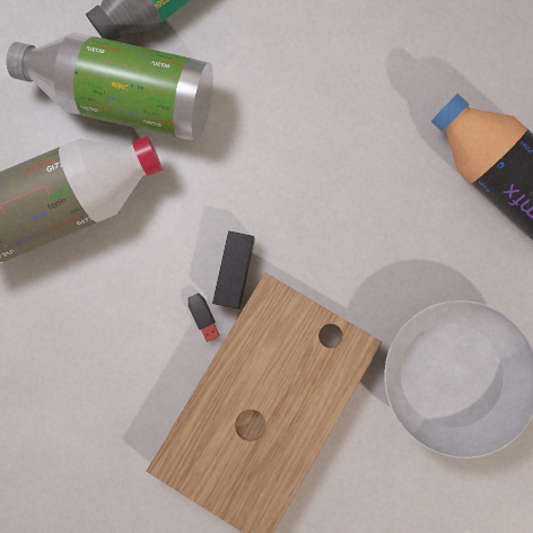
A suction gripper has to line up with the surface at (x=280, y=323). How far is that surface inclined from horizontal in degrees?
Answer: 0
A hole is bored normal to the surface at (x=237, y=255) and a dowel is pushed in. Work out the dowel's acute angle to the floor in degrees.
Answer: 90
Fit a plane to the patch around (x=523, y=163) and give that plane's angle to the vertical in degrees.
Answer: 80
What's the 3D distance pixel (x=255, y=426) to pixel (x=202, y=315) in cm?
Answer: 10
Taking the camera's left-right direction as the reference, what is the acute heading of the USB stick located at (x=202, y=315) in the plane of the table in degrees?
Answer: 65
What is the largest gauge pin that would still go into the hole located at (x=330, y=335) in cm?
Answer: 2
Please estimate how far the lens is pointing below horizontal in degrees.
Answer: 84
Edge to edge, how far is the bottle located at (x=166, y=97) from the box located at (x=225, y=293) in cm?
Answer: 8
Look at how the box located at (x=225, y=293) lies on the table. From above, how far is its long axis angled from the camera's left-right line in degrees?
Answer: 78
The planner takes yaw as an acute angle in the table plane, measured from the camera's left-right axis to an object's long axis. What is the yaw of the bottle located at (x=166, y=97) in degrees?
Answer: 13
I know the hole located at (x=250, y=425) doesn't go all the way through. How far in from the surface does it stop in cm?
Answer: 1
